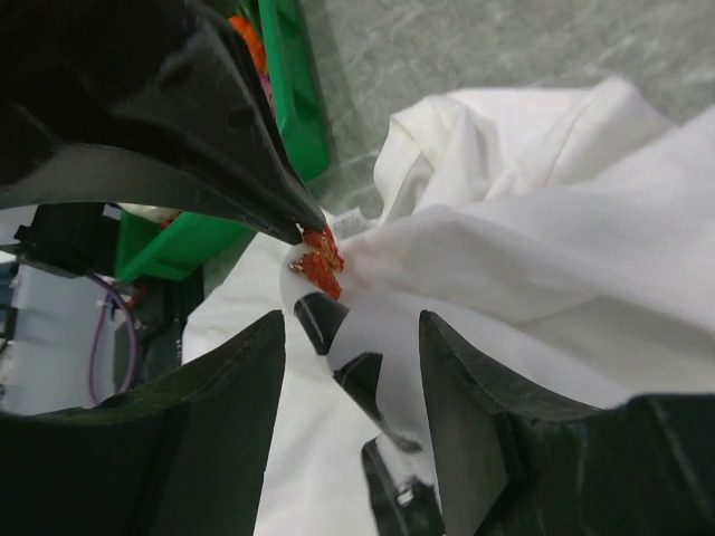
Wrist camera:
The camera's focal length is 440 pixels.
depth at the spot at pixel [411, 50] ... 337mm
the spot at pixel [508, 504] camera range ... 61mm
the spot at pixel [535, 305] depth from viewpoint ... 203mm
